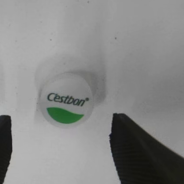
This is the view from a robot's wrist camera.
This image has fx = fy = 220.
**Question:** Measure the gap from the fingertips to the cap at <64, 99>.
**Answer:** about 2.0 cm

